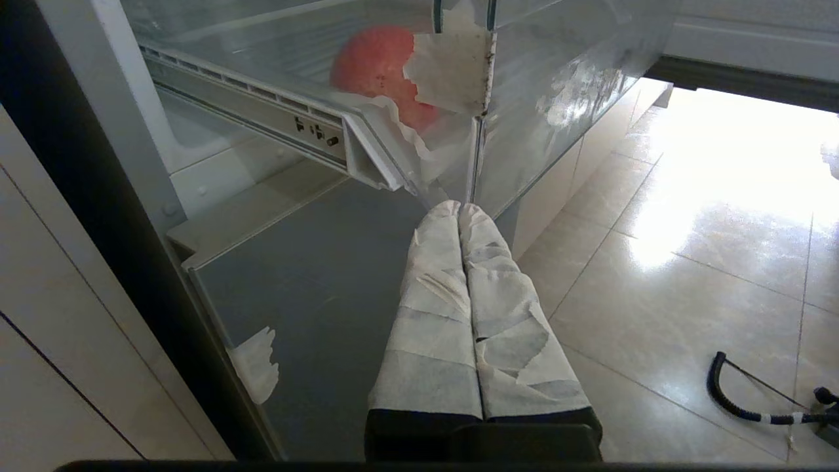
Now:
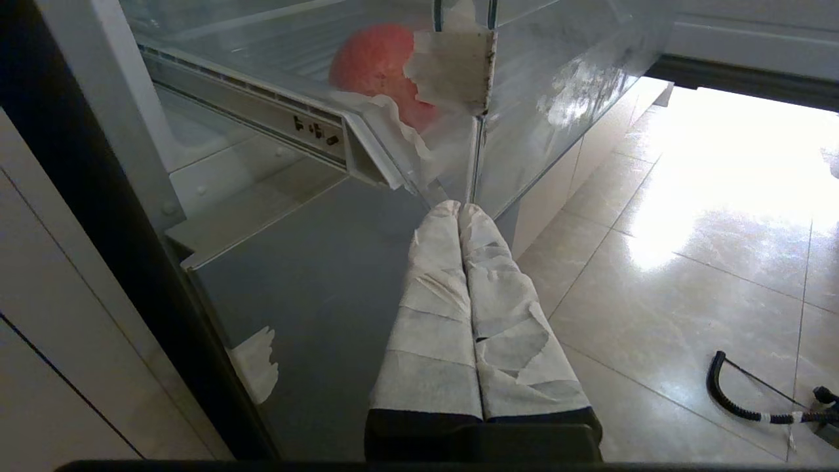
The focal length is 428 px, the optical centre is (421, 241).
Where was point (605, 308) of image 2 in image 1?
[606, 309]
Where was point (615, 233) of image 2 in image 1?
[615, 233]
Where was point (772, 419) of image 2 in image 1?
[772, 420]
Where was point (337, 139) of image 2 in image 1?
[337, 140]
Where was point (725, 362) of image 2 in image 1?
[725, 363]
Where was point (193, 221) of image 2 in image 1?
[194, 222]
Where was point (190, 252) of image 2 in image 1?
[191, 252]
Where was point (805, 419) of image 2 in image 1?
[805, 420]
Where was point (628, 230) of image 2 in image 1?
[628, 231]
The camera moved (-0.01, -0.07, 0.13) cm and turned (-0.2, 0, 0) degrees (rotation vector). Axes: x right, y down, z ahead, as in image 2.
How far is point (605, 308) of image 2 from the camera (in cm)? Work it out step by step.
Match in image 1: (606, 309)
Lens distortion: small
Corrected for the turn = (606, 309) rotated by (0.2, 0, 0) degrees = (606, 307)
Disparity in x = 606 - 605 = 1 px, too small to triangulate
Estimated depth ≈ 133.8 cm
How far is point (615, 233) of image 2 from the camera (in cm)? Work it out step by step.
Match in image 1: (615, 233)
Lens distortion: small
Corrected for the turn = (615, 233) rotated by (0.2, 0, 0) degrees = (615, 232)
Disparity in y = 232 - 233 = -1 px, too small to triangulate
Estimated depth ≈ 160.6 cm
